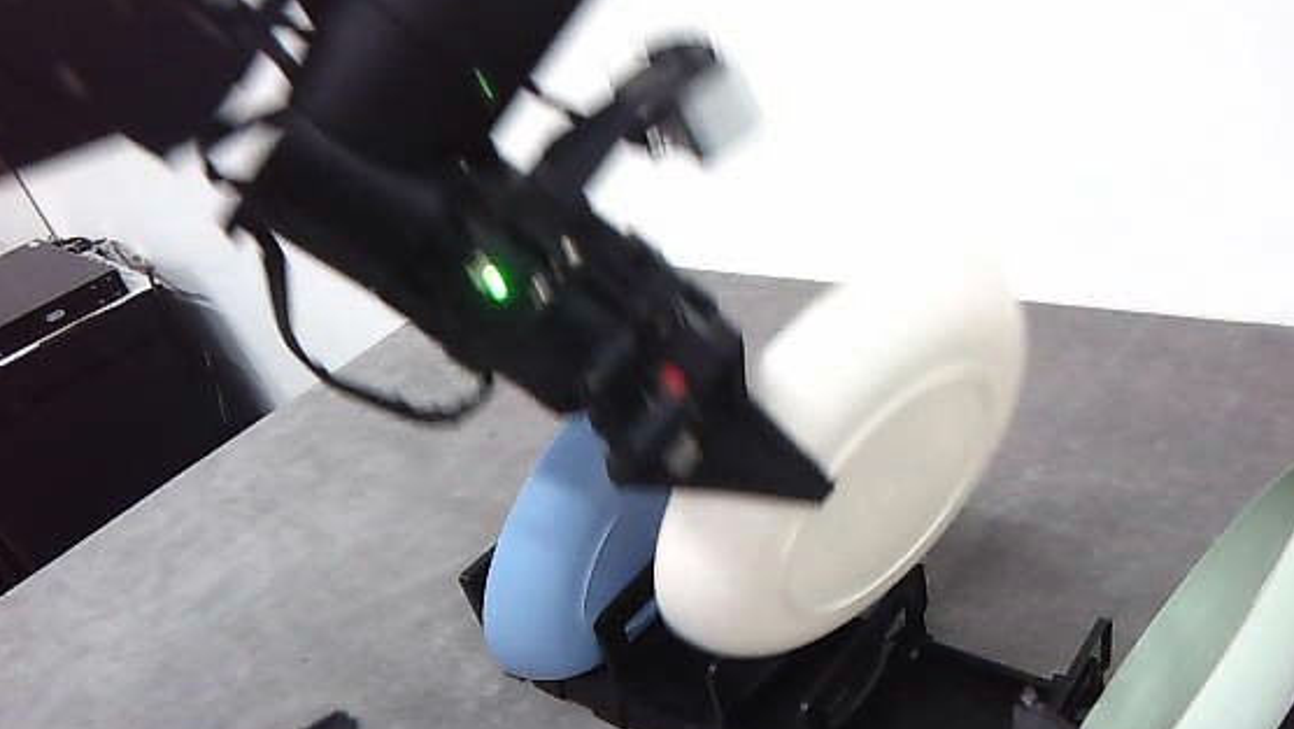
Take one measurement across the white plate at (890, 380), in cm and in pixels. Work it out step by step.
Physical span ≈ 16.8 cm
Edges: (720, 653), (968, 264)
Span in the image = √((968 - 720)² + (653 - 264)²) = 461 px
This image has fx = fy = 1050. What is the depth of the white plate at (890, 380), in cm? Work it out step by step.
Depth = focal length · physical span / span in the image = 1050 · 16.8 / 461 = 38.3 cm
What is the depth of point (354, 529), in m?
0.805
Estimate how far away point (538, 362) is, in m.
0.322
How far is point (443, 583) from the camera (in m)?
0.724
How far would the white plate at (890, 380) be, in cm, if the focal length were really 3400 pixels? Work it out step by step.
Depth = focal length · physical span / span in the image = 3400 · 16.8 / 461 = 123.9 cm
